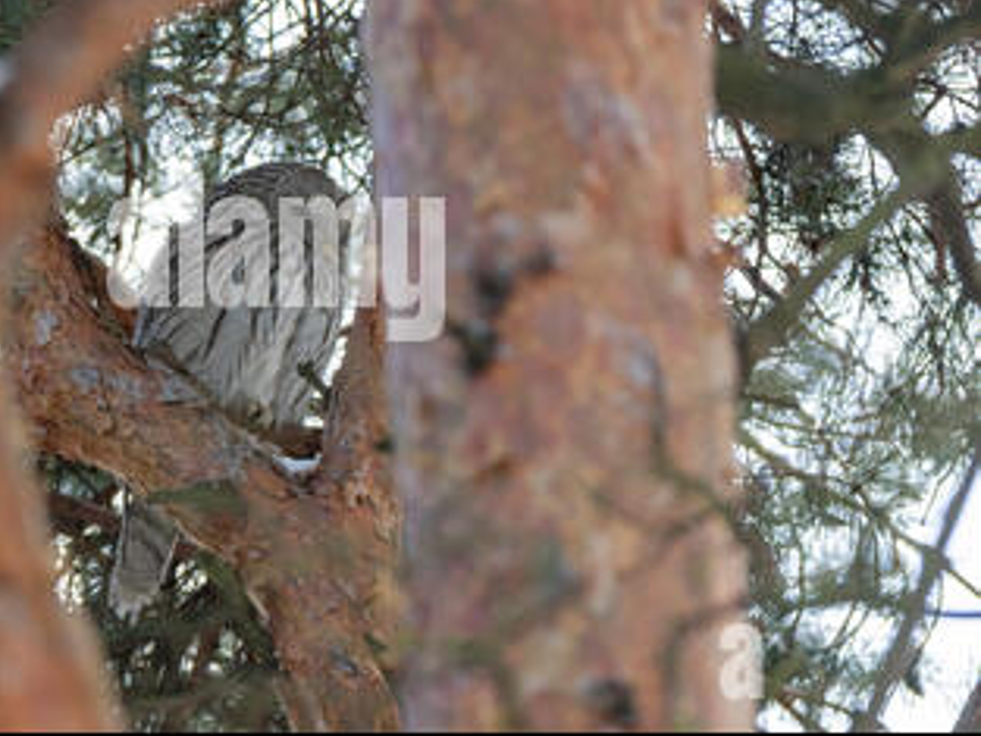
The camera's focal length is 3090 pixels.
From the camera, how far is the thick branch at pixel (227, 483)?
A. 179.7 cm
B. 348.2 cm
B
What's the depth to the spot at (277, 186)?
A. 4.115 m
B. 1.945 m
A
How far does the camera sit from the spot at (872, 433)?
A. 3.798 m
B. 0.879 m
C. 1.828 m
A
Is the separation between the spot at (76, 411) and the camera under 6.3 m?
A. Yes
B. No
A
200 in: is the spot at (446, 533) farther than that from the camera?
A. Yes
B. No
B
